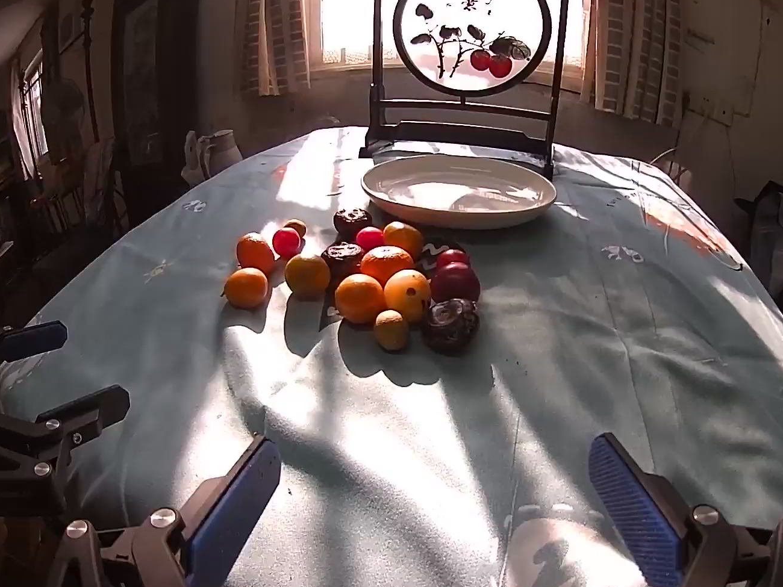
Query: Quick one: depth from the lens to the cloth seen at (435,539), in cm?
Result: 15cm or so.
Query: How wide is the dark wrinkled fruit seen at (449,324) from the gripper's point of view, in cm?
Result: About 4cm.
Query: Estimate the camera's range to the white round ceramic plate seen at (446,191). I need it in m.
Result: It's roughly 0.50m from the lens.
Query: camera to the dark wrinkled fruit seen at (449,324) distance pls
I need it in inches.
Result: Approximately 10in.
